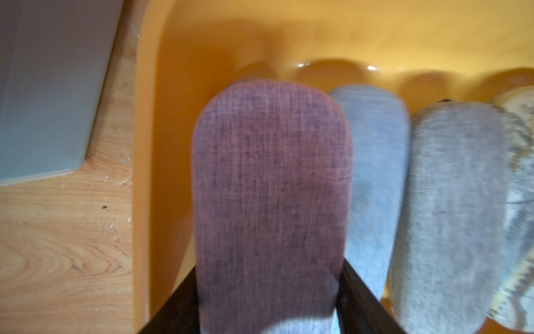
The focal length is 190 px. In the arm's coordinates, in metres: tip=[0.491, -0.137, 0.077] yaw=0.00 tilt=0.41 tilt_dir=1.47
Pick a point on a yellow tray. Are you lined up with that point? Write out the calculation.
Yellow tray: at (318, 34)
Going straight down, the gripper lands at: (269, 268)
Offset right in the image ≈ 0.029 m
Offset up in the image ≈ 0.118 m
Image right, in the arm's axes = (cos(yaw), sin(yaw)) = (cos(0.00), sin(0.00)) = (1.000, 0.000)
Image up, in the arm's axes = (-sin(yaw), cos(yaw)) = (0.000, 1.000)
Move = offset right × image right + offset up × image up = 0.029 × (1.000, 0.000) + 0.118 × (0.000, 1.000) = (0.029, 0.118) m
New position = tip + move = (0.491, -0.137) + (0.029, 0.118) = (0.520, -0.019) m
Distance to move = √(0.029² + 0.118²) = 0.122 m
Lined up (within 0.02 m)? 0.122 ≥ 0.02, so no
